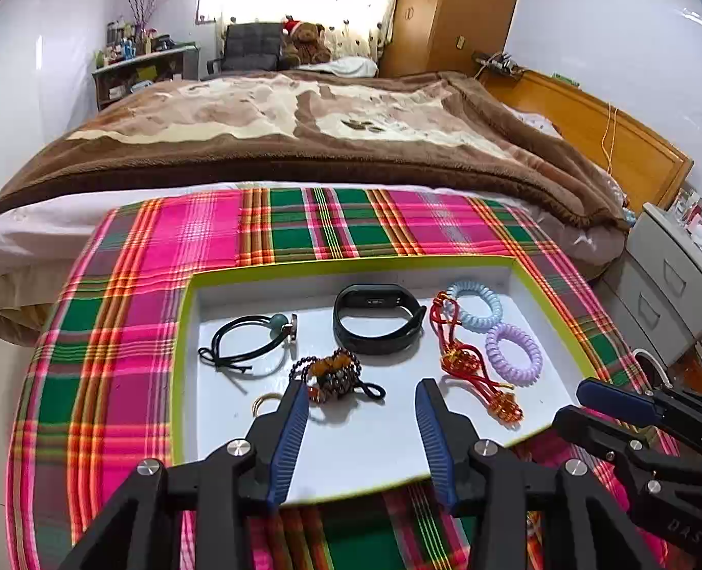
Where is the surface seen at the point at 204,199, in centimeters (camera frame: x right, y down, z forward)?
(-16.4, -9.7, 31.7)

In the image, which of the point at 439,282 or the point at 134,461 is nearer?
the point at 134,461

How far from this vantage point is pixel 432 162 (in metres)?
0.519

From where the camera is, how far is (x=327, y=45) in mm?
1918

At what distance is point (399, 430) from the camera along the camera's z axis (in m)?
0.171

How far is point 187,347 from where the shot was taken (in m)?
0.173

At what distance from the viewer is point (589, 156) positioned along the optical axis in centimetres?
102.7

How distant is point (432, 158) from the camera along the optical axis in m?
0.532

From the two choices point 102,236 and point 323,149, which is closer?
point 102,236

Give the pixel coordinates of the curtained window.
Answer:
(309, 10)

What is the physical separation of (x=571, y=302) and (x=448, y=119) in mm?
1111

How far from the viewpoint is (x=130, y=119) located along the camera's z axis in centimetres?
60.6

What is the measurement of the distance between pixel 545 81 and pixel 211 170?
5.733ft

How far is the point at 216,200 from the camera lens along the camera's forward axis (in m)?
0.319

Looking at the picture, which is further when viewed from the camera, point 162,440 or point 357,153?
point 357,153

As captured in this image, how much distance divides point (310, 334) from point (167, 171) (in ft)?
1.288

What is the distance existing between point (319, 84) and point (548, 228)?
1.290 meters

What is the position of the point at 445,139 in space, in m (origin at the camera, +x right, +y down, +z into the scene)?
(0.278, -0.443, 0.845)
